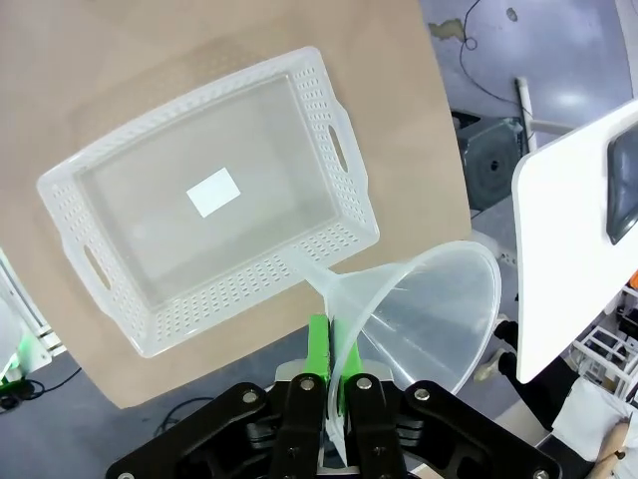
Input: How long is the white label at 214,193, as best you can tell (centimetres)?
Output: 5
Input: the white label at 214,193 vs the funnel at 429,310, which is further away
Output: white label
Input: Measure the straight-line distance from the white label at 214,193 to the funnel at 429,310. Use centimetres.
Output: 29
